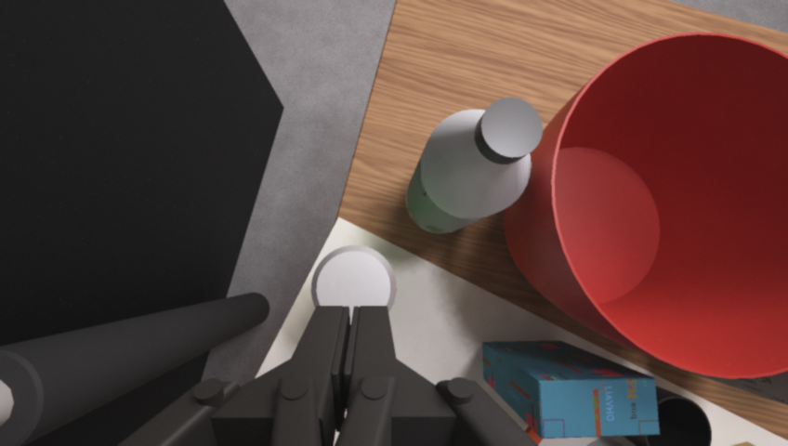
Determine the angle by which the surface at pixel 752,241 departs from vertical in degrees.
9 deg

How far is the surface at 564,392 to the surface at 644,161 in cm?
25 cm

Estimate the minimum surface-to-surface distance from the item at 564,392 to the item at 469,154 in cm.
11 cm

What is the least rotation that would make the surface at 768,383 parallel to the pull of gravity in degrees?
1 deg

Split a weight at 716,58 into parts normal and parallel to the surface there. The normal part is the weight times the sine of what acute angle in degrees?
2 deg

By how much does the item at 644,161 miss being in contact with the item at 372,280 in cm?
10 cm

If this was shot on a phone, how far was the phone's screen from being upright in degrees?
83 deg

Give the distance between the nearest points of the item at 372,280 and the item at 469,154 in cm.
5 cm

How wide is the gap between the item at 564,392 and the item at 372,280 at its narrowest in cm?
10 cm

